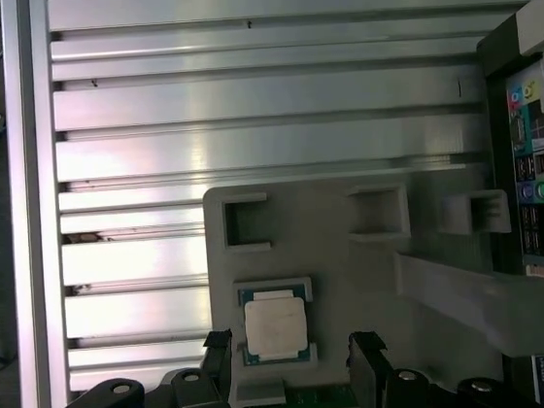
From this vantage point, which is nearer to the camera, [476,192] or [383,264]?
[476,192]

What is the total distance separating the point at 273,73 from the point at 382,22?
9.6 cm

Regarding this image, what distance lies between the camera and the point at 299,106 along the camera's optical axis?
297 millimetres

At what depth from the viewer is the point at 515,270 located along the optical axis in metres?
0.284

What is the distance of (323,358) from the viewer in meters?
0.287

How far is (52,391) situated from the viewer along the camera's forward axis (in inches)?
11.20

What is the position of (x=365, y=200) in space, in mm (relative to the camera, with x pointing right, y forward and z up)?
(71, 290, 3)

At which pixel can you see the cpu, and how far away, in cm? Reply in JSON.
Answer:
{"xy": [276, 327], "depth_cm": 27.1}

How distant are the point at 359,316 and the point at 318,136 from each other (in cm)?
14.0

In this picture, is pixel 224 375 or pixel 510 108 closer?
pixel 224 375

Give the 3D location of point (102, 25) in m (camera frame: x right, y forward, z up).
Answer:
(-0.132, 0.294, 0.139)

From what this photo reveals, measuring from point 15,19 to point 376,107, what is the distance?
0.288 m

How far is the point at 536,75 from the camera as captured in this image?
25.4 centimetres

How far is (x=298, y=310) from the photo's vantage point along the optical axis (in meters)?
0.273

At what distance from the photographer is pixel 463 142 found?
0.301 metres

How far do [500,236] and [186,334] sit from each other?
24.7cm

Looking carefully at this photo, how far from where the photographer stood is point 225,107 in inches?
11.63
